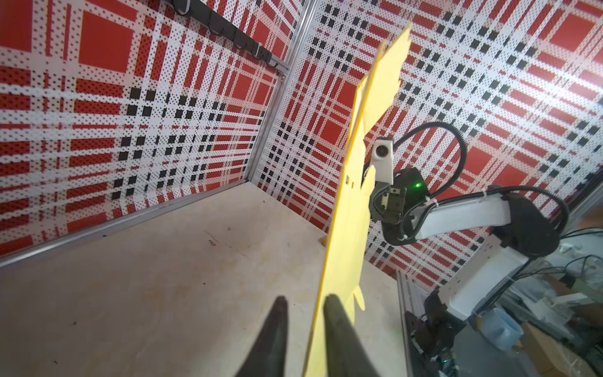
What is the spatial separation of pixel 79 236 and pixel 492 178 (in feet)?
3.656

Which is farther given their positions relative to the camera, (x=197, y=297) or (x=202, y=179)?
(x=202, y=179)

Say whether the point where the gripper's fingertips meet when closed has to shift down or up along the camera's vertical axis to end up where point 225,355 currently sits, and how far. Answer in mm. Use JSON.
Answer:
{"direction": "down", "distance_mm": 221}

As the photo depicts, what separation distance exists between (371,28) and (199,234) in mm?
807

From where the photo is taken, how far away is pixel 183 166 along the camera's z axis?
63.5cm

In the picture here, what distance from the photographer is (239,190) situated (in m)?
0.823

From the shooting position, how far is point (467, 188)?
73.2cm

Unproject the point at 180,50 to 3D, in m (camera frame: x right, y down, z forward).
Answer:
(-0.262, -0.265, 0.442)

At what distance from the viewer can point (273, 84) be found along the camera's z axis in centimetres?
81.0

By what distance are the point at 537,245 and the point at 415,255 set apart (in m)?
0.456

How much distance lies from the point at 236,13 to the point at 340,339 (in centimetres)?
64.2

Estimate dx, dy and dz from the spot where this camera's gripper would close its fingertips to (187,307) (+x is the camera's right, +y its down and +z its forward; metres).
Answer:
(-0.223, 0.163, 0.308)

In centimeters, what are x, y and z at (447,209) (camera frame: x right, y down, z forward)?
(29.9, 4.7, 45.1)

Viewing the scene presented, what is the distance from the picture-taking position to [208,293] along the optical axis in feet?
1.441

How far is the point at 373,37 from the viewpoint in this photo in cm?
71.9

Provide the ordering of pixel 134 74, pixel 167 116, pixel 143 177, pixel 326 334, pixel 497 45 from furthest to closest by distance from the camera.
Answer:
pixel 497 45 > pixel 143 177 > pixel 167 116 > pixel 134 74 > pixel 326 334

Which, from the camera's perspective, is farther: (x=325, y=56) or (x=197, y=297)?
(x=325, y=56)

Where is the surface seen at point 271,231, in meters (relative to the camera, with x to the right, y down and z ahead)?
(-0.114, 0.141, 0.704)

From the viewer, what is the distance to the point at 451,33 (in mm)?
653

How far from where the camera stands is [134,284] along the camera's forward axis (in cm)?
39.2

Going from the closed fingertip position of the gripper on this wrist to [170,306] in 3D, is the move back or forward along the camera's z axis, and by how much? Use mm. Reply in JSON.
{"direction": "forward", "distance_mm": 296}

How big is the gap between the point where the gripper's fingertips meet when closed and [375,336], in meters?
0.574

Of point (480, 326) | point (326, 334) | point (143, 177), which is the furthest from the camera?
point (480, 326)

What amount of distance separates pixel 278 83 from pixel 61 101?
24.35 inches

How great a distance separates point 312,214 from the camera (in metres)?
0.932

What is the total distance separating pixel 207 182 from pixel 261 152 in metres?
0.261

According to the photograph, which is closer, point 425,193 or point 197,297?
point 197,297
